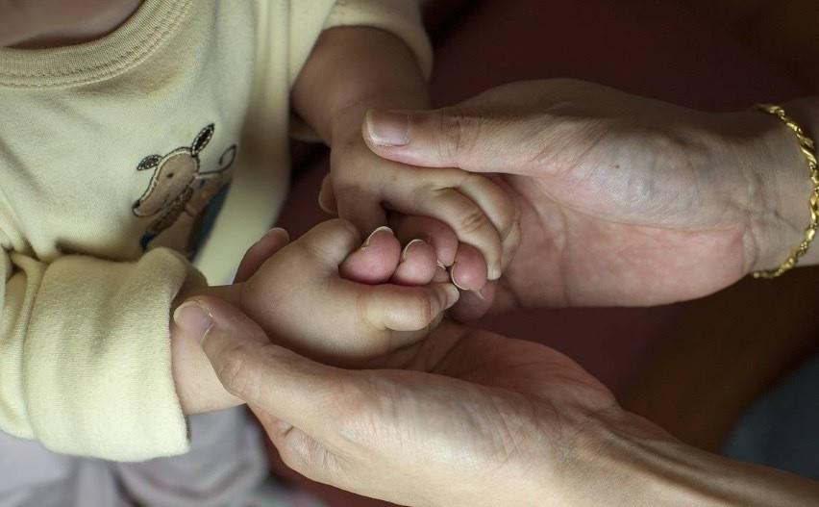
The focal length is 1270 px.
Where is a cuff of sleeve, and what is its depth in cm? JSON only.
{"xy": [106, 357], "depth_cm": 45.2}
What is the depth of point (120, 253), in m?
0.506
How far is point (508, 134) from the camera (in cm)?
46.8
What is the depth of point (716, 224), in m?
0.515
